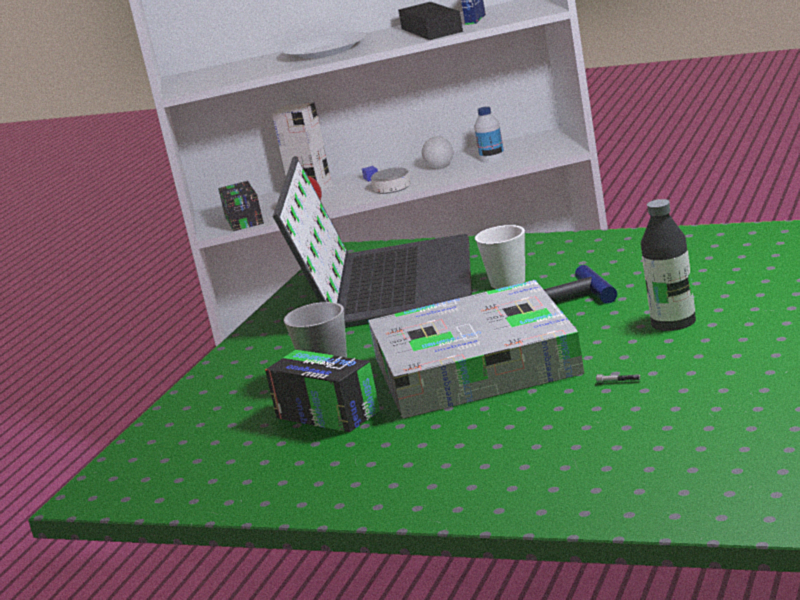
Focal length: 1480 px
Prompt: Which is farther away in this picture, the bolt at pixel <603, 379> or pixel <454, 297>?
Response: pixel <454, 297>

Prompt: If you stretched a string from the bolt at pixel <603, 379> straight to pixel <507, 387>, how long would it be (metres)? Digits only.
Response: 0.13

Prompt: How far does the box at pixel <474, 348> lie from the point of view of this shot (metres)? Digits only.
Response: 1.96

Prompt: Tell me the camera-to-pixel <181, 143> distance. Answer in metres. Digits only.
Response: 3.36

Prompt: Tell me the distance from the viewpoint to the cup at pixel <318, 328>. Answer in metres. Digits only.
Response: 2.05

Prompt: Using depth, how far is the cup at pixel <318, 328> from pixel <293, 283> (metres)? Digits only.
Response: 0.48

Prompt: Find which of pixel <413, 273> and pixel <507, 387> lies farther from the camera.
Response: pixel <413, 273>

